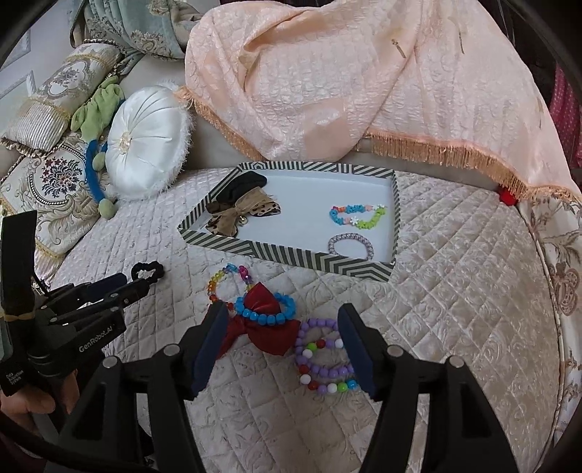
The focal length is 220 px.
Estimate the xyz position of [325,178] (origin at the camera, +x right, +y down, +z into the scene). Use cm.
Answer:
(8.7, -14.1, 42.3)

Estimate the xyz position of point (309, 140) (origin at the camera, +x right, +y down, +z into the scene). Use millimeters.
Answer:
(59, -231, 436)

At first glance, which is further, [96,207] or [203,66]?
[96,207]

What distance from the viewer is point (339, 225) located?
32.7 centimetres

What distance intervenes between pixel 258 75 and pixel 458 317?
614mm

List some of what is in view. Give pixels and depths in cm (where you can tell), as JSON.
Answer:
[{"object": "red bow", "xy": [265, 327], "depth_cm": 21.5}, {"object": "striped tray", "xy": [291, 256], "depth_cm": 27.8}, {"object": "black scrunchie", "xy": [147, 271]}, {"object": "blue bead bracelet", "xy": [265, 309]}]

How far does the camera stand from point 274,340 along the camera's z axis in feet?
0.67

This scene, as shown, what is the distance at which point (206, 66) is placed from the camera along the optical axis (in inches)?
15.68

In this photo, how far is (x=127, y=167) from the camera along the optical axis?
1.660 ft

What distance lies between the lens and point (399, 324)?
20.7cm

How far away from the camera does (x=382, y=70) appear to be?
0.947 feet

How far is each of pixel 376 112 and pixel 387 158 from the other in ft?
0.35

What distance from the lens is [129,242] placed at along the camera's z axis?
1.374 feet

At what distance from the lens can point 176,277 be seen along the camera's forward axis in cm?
31.7

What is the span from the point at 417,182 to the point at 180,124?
59.0 cm

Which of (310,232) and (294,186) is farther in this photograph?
(294,186)

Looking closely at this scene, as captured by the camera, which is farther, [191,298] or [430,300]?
[191,298]

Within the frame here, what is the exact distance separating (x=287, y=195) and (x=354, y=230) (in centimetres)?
15.3
